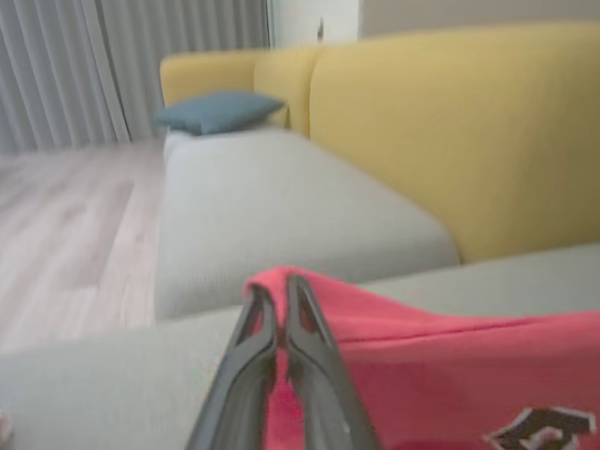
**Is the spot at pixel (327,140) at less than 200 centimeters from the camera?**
yes

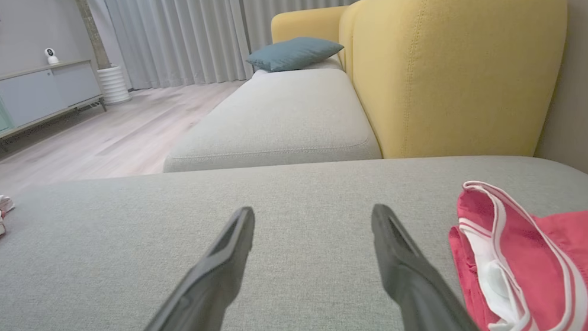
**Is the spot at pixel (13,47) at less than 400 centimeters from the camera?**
yes

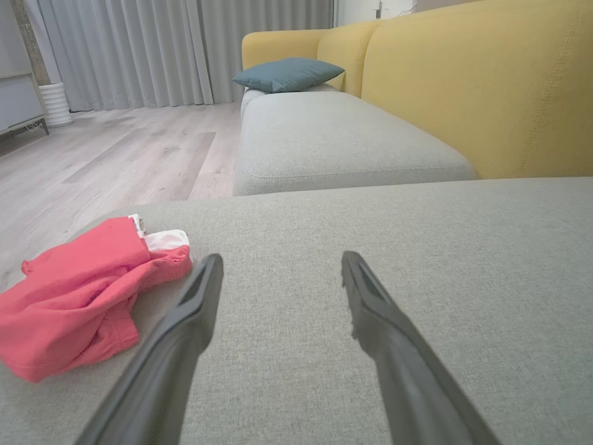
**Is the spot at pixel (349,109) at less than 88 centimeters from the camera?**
no

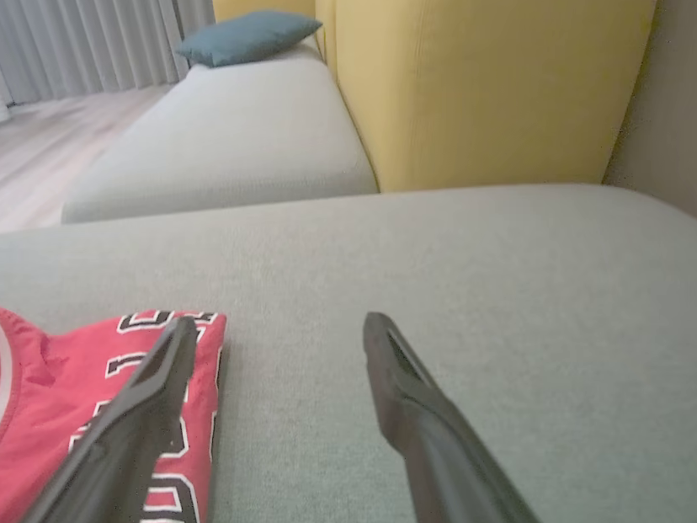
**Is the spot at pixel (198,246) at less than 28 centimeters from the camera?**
no

